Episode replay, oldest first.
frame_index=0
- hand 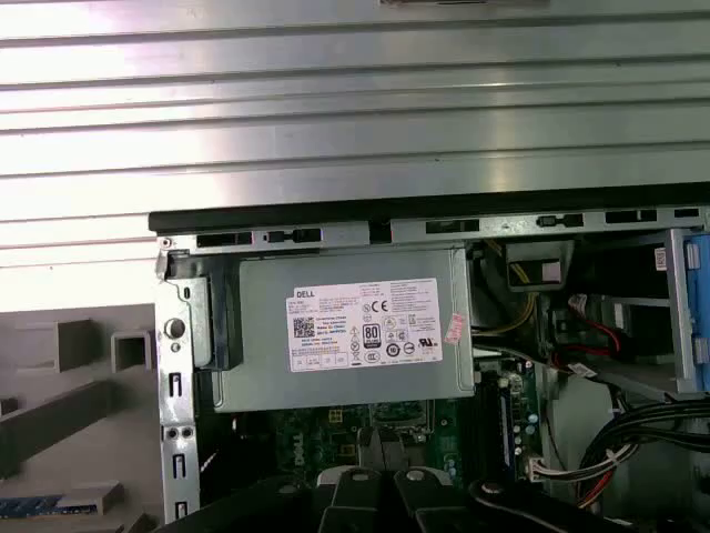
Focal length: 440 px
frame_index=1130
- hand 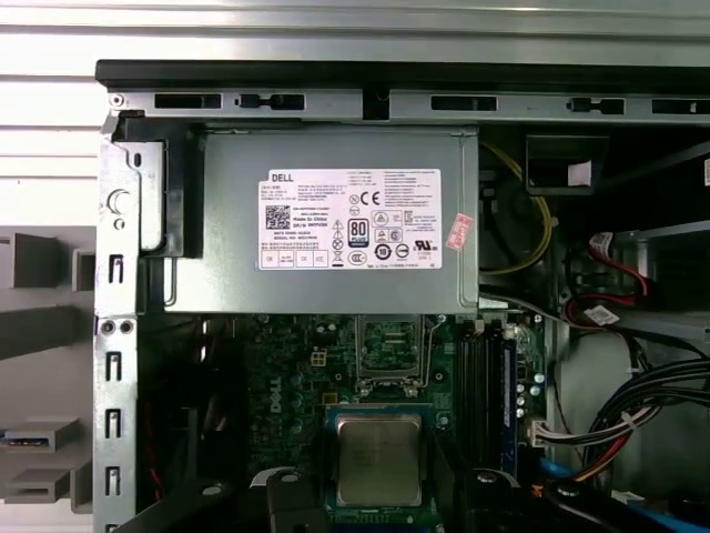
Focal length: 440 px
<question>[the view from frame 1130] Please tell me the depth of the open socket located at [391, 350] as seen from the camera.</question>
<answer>The image puts the open socket located at [391, 350] at a depth of 12.9in.</answer>
